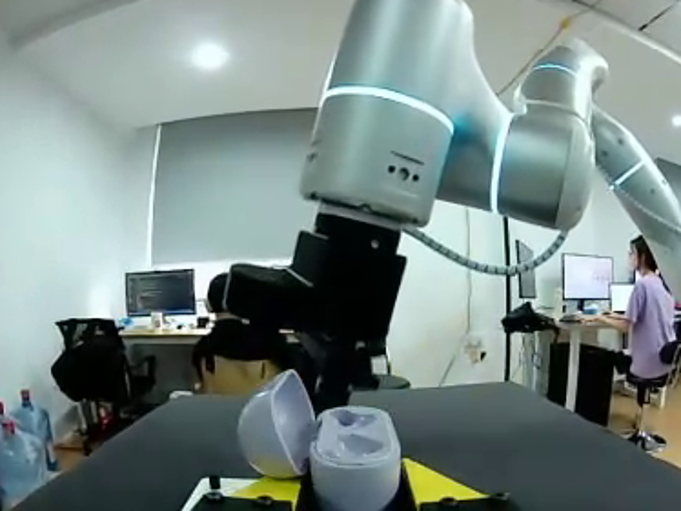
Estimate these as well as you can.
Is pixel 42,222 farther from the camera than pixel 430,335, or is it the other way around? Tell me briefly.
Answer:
Between pixel 42,222 and pixel 430,335, the greater distance from the camera belongs to pixel 430,335.
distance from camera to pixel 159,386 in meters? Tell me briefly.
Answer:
The distance between the lens and pixel 159,386 is 2.53m.
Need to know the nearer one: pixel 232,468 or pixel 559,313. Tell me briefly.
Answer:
Of the two, pixel 232,468 and pixel 559,313, the one nearest the camera is pixel 232,468.
